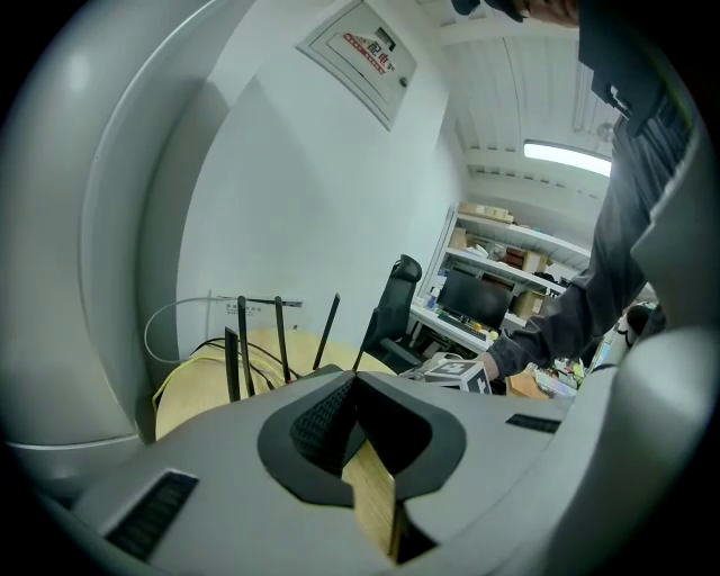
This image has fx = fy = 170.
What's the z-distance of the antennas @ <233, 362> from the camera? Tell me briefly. Seen from the camera, the antennas @ <233, 362> lies at a depth of 141 mm.
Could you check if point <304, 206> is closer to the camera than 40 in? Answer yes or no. yes
